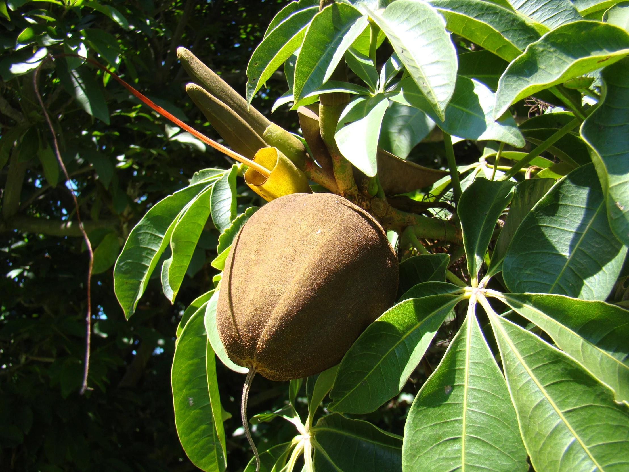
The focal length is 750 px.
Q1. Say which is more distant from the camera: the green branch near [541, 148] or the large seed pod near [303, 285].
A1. green branch

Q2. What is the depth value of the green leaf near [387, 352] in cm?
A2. 49

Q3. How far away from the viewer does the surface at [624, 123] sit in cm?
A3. 43

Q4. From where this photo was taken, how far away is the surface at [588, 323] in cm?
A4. 44

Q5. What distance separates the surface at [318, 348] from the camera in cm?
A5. 49

